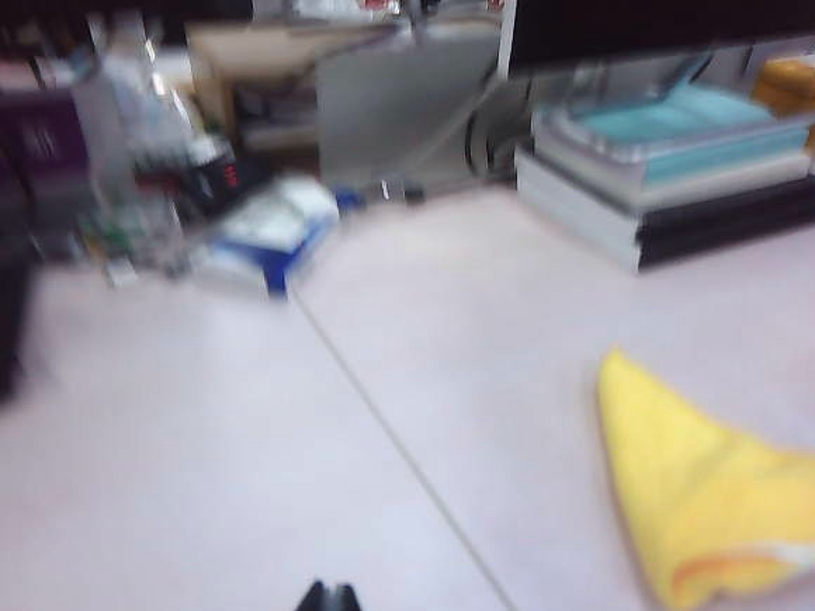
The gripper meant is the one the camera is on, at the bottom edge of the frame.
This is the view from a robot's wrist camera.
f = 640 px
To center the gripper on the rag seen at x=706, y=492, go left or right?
right
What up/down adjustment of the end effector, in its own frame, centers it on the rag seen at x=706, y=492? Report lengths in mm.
down: 181
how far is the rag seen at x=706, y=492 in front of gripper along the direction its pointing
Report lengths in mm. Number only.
222
